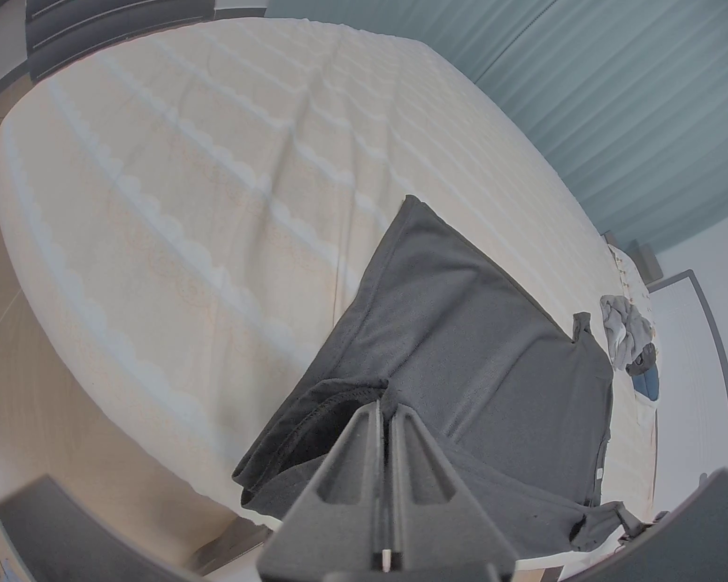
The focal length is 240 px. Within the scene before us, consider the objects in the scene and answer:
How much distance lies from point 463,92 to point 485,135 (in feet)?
0.936

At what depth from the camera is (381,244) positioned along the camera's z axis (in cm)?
22.4

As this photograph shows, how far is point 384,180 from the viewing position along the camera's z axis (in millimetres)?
257

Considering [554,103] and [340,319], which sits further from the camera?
[554,103]

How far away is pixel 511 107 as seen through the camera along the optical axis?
993 millimetres

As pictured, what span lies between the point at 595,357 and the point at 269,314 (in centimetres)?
58.4

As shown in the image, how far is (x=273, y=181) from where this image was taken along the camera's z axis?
0.623 ft

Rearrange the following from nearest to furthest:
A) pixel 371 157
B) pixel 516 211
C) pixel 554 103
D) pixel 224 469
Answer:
pixel 224 469 < pixel 371 157 < pixel 516 211 < pixel 554 103

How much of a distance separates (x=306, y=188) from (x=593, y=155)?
1.675 metres

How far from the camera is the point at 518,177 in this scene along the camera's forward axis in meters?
0.500

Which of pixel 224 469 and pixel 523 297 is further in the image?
pixel 523 297

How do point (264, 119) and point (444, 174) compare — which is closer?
point (264, 119)

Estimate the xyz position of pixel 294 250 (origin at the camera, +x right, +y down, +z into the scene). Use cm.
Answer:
(-5.4, -3.1, 18.5)

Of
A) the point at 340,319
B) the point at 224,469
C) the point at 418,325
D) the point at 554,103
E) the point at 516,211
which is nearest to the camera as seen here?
the point at 224,469

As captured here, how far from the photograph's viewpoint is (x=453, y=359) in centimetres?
20.7

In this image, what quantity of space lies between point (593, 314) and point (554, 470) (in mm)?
454

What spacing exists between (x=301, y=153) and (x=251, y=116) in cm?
7.4

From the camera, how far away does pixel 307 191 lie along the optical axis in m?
0.209

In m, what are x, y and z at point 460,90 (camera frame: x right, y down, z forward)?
(0.300, -0.650, 0.607)

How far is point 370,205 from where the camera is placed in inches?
9.25

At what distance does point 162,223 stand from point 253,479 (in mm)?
173

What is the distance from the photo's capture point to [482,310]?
24.7cm

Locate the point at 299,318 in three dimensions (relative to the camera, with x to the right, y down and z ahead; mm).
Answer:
(-45, 19, 170)
